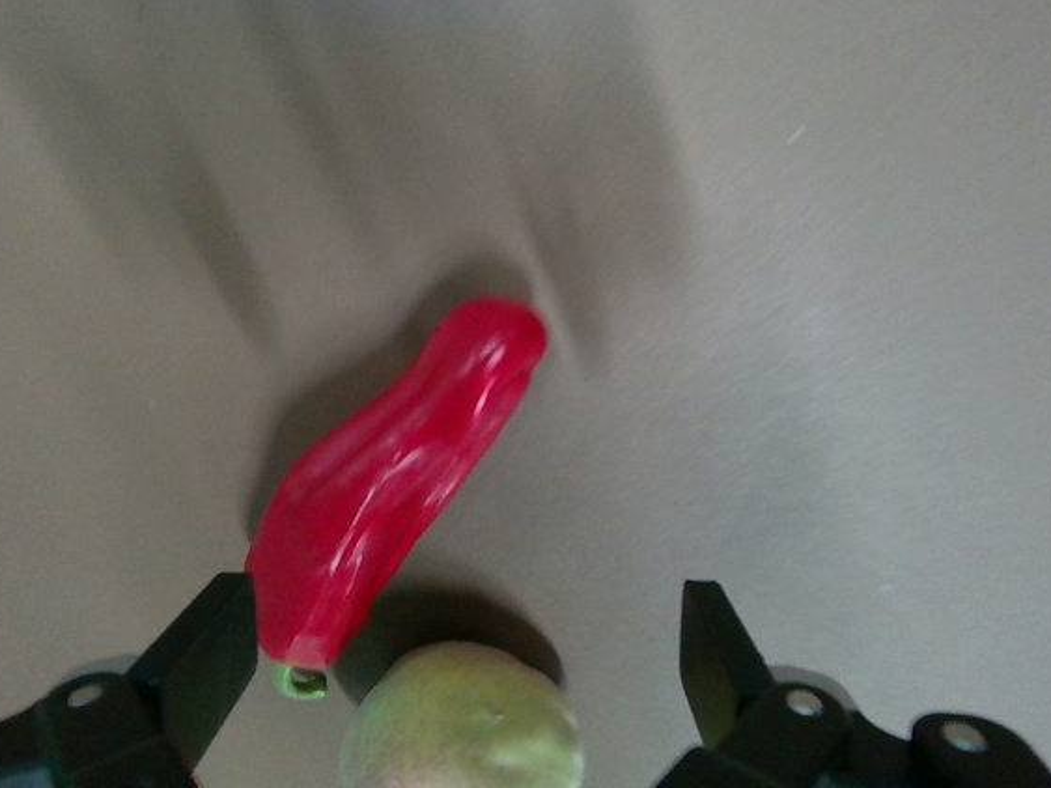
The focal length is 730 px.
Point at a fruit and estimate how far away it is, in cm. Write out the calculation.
Pixel: (462, 717)
Endpoints: (357, 715), (572, 715)
Size in pixels = 572 − 357 = 215 px
Actual size ≈ 6.9 cm
Depth = focal length × actual size ÷ size in pixels = 730 × 6.9 ÷ 215 = 23.4 cm
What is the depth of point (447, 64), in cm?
17.5
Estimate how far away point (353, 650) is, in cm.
25.8
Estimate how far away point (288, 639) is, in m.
0.21
